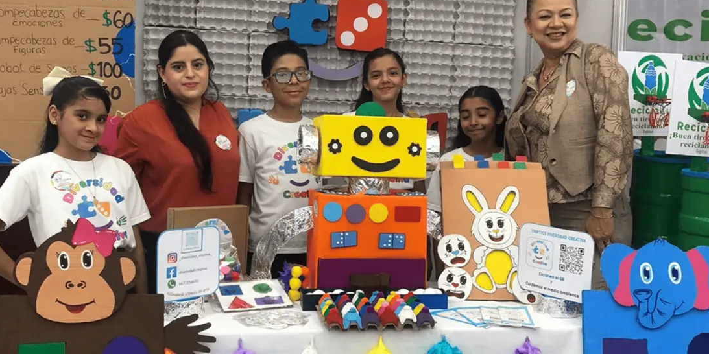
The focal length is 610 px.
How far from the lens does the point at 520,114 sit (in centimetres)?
215

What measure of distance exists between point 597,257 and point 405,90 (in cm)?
164

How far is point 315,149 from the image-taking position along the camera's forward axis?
1.62 metres

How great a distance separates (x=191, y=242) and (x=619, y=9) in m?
2.54

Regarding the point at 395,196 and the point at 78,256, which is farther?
the point at 395,196

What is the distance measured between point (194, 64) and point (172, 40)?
112 mm

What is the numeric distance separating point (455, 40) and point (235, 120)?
1313 millimetres

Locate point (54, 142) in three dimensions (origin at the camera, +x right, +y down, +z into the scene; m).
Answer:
(-0.87, -0.10, 1.77)

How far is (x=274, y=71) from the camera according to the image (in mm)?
2223

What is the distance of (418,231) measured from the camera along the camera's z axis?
1653mm

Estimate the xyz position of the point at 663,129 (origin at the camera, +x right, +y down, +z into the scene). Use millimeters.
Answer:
(1101, -167, 2203)

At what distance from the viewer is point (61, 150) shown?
174cm

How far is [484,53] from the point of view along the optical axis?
352cm

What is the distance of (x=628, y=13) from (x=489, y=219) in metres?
1.84

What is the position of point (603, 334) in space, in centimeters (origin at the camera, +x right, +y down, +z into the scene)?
(58, 37, 144)

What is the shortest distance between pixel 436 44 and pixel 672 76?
4.70 feet

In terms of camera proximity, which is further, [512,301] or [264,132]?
[264,132]

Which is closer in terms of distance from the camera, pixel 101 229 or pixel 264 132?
pixel 101 229

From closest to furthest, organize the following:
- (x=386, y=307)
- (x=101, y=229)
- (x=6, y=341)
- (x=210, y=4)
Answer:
(x=6, y=341), (x=386, y=307), (x=101, y=229), (x=210, y=4)

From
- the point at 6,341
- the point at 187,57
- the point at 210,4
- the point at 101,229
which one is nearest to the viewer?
the point at 6,341

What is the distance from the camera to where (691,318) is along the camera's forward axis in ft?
4.71

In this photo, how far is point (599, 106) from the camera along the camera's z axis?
1.97 m

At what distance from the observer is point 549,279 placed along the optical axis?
1.55 m
